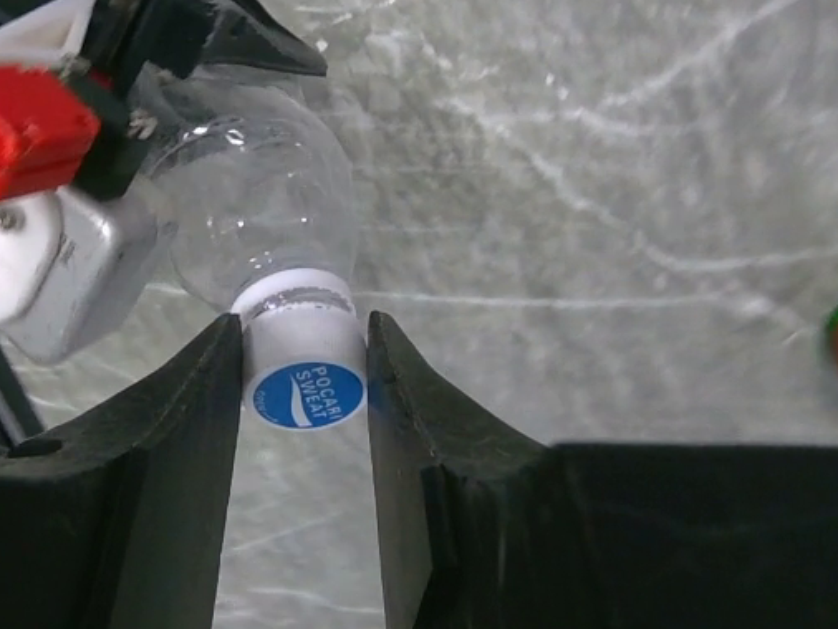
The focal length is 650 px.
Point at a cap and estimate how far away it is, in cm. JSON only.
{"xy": [303, 338], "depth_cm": 13.9}
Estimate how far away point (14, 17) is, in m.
0.170
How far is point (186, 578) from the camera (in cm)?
8.4
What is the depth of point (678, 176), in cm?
35.1
